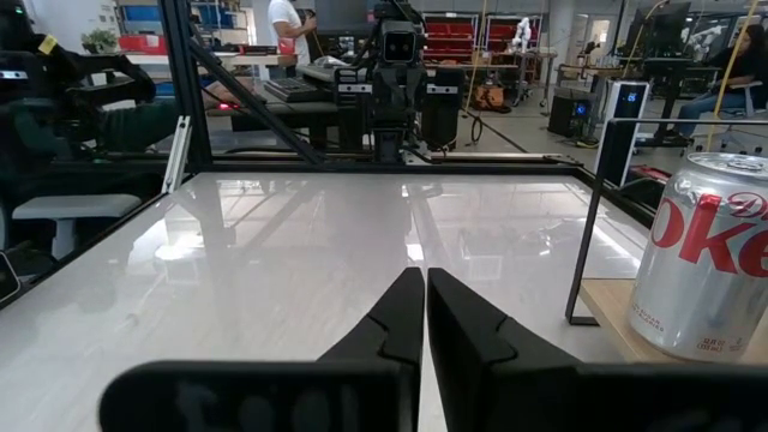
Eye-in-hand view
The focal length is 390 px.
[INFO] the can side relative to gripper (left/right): Right
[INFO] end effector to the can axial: 10.1cm
